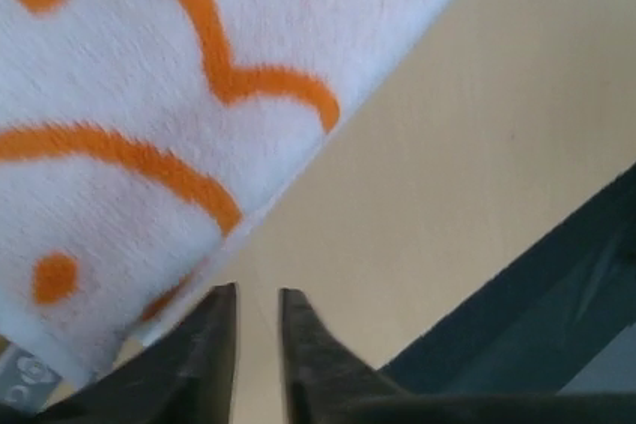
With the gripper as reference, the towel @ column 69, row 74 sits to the left.
